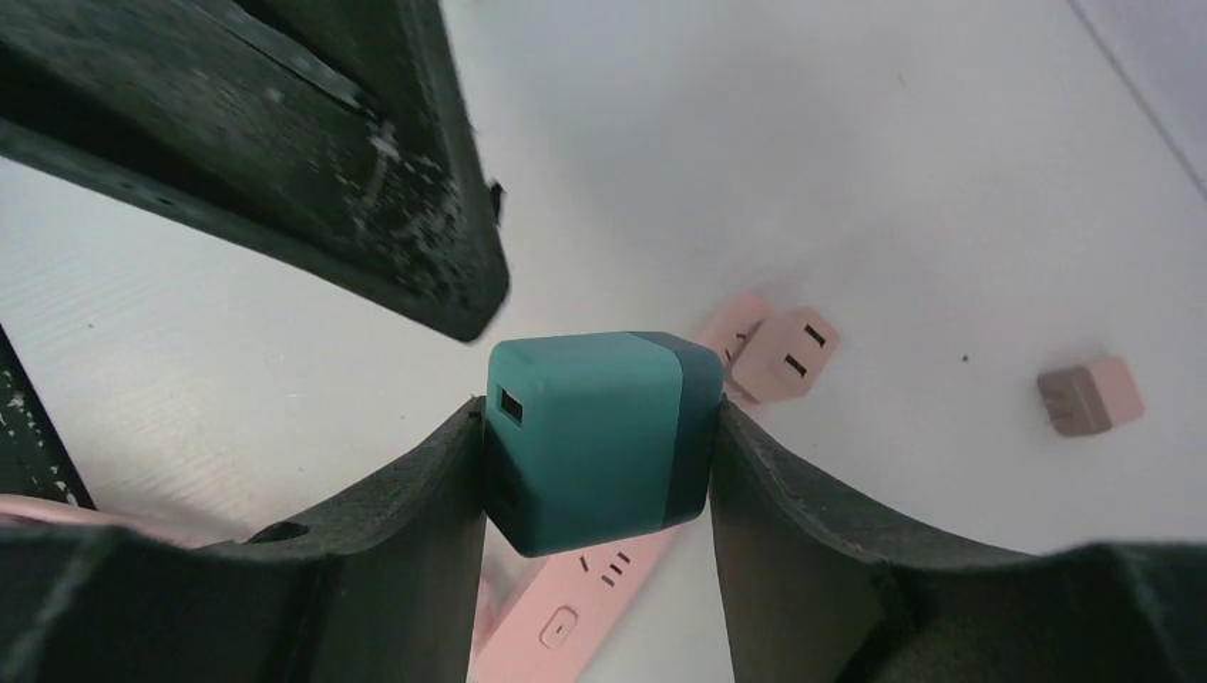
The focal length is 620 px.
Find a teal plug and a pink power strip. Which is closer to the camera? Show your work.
Teal plug: pixel (601, 399), depth ≈ 11.6 cm
Pink power strip: pixel (560, 615), depth ≈ 27.7 cm
Compare the depths: 11.6 < 27.7
Answer: teal plug
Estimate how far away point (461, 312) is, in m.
0.096
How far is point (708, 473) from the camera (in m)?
0.135
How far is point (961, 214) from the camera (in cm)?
40.6
